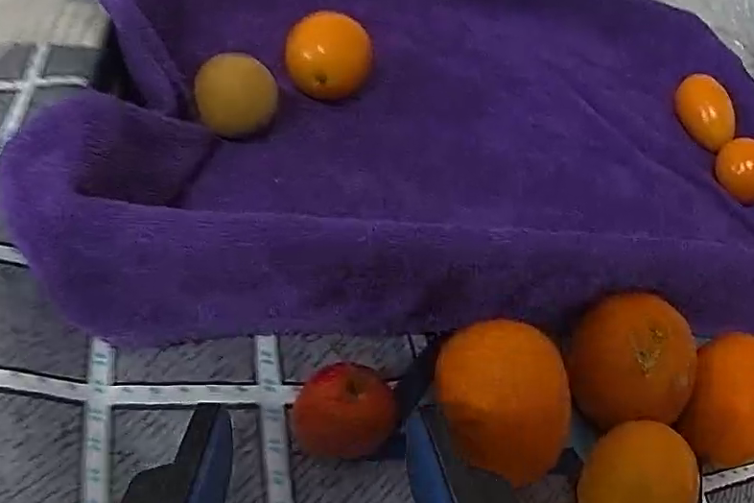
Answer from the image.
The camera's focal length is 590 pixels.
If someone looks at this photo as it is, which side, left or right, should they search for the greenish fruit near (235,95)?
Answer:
left
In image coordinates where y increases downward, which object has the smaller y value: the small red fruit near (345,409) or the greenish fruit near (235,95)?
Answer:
the greenish fruit
